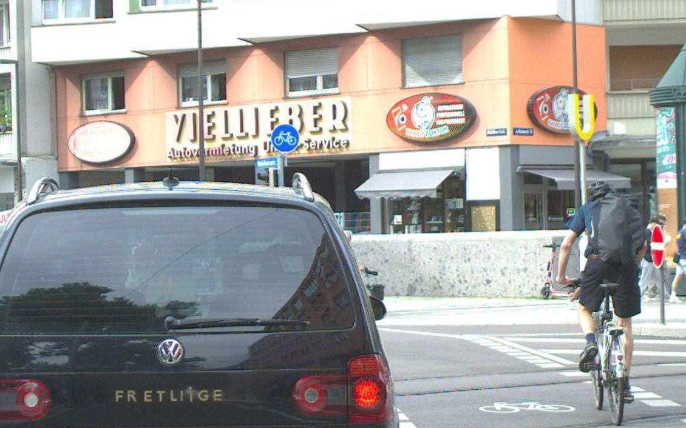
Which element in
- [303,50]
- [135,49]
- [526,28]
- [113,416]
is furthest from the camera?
[135,49]

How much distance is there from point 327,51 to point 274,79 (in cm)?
213

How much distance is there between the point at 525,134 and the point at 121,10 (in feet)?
59.8

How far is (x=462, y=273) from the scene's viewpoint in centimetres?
4736

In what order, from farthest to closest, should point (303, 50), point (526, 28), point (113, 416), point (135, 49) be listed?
point (135, 49), point (303, 50), point (526, 28), point (113, 416)

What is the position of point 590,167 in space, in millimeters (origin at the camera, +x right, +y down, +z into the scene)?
(6716, -1247, 56841)

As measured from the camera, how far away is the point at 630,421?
51.9 ft

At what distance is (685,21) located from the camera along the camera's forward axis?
191ft

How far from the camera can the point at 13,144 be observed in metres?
67.1

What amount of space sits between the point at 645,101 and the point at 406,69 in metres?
6.71

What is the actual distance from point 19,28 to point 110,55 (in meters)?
6.23

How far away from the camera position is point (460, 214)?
56.7 metres

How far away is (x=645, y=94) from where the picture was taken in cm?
5810

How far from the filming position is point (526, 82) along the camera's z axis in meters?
55.0

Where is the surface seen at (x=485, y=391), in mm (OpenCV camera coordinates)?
(1333, 1657, 19482)

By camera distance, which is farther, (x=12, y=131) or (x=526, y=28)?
(x=12, y=131)

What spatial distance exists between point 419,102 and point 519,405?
39706 millimetres

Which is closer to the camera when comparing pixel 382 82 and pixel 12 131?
pixel 382 82

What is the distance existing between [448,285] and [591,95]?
444 inches

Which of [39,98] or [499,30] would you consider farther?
[39,98]

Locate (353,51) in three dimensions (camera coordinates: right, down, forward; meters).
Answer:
(0.30, -4.59, 59.13)

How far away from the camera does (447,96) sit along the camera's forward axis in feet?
185

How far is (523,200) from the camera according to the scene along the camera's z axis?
55192mm
